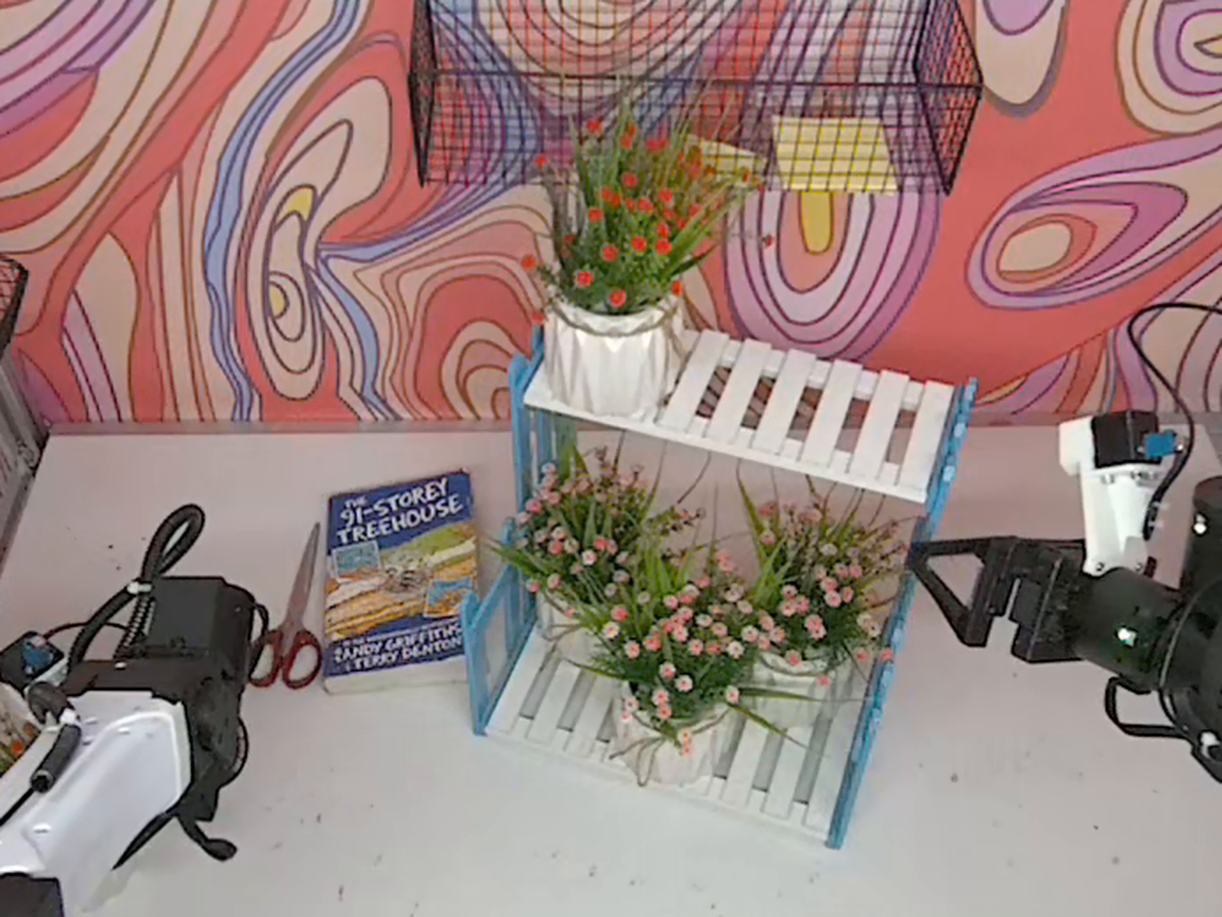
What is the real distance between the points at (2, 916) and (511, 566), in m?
0.518
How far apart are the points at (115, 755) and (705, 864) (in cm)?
48.9
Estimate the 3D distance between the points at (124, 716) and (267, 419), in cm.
67.7
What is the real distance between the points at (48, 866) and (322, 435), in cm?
77.4
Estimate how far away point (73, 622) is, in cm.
80.6
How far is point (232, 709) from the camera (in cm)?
71.6
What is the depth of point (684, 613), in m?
0.875
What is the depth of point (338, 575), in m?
1.085
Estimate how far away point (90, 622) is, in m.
0.808
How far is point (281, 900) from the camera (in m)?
0.933
